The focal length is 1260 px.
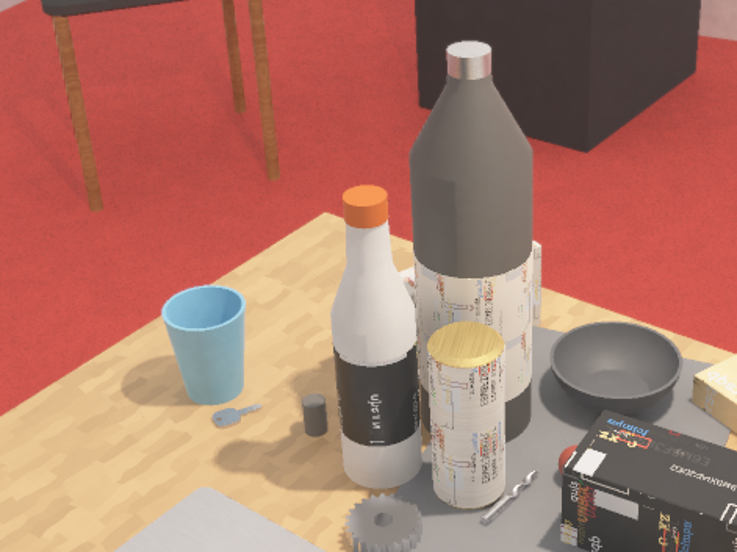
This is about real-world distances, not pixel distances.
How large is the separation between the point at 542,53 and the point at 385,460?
6.432ft

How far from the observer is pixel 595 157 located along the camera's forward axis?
278.3 cm

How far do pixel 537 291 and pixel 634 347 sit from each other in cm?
10.2

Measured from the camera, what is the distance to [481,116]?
84.9 cm

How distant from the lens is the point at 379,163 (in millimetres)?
2816

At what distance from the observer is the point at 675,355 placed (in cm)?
100.5

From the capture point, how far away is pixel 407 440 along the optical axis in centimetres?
92.8

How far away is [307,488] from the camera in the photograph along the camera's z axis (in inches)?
37.50

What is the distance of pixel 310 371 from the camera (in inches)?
42.44

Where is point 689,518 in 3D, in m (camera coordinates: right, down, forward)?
(0.207, 0.157, 0.807)

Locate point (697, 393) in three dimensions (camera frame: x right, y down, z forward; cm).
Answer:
(26.2, 9.4, 99.4)

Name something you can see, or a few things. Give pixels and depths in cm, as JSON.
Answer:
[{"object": "bottle", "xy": [374, 351], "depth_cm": 87.7}]

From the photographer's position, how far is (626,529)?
84.2 centimetres
